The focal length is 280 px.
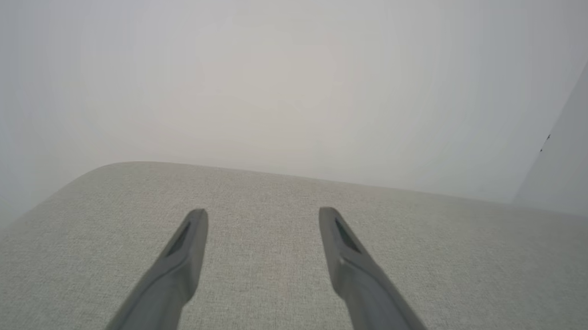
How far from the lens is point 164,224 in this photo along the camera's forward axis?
34.0cm

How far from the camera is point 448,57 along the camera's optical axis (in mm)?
639

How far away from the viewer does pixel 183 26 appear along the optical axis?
55.8 centimetres

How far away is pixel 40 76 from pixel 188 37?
1.156 feet

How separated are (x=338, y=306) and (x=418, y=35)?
580 mm

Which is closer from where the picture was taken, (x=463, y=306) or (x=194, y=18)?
(x=463, y=306)

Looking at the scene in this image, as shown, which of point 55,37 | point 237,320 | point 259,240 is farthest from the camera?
point 55,37

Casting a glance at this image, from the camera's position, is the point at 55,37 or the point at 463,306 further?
the point at 55,37

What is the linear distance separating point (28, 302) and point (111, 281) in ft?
0.23

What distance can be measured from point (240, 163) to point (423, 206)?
1.375 feet

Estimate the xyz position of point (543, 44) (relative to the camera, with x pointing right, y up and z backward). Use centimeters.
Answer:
(55.3, 26.7, -64.6)

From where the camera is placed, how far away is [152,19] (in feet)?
1.79

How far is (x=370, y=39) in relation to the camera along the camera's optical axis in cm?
60.6

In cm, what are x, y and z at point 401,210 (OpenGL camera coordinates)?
(16.7, -7.2, -45.0)

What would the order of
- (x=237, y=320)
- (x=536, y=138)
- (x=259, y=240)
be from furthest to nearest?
(x=536, y=138) → (x=259, y=240) → (x=237, y=320)

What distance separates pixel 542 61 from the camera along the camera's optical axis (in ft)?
2.17

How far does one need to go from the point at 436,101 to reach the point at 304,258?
55.0 centimetres

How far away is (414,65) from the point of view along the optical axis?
2.102ft

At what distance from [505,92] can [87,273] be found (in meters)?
0.87

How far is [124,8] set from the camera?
529mm

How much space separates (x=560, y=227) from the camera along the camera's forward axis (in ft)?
1.63

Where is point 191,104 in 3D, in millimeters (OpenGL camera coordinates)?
(-236, 140, -629)

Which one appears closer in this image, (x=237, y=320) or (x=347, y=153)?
(x=237, y=320)
